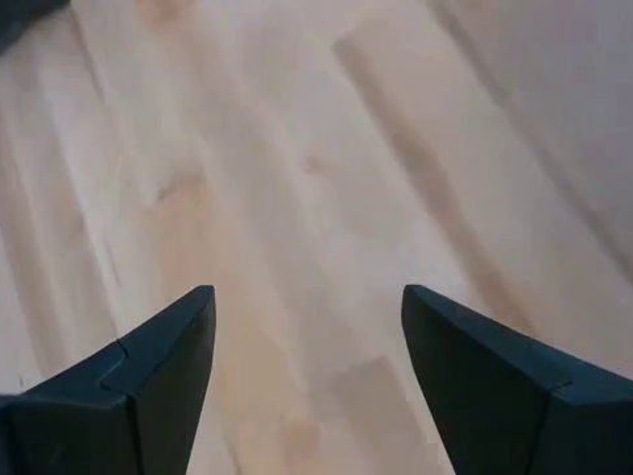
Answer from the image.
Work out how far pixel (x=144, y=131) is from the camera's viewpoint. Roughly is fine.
Approximately 24 centimetres.

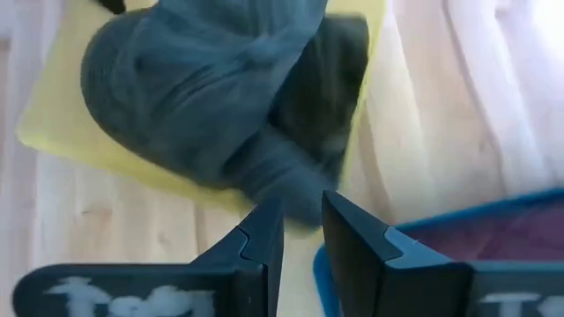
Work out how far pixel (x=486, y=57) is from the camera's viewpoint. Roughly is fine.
Approximately 26 centimetres.

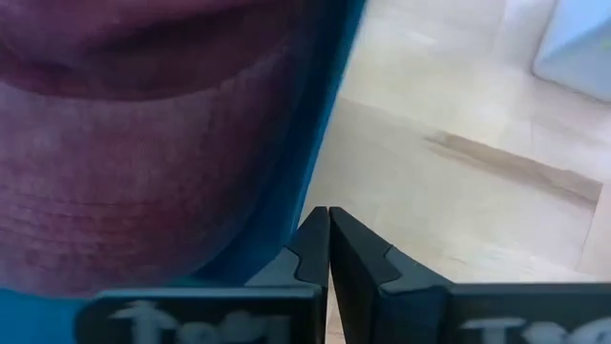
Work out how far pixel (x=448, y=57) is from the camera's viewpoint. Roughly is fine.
Approximately 16 centimetres.

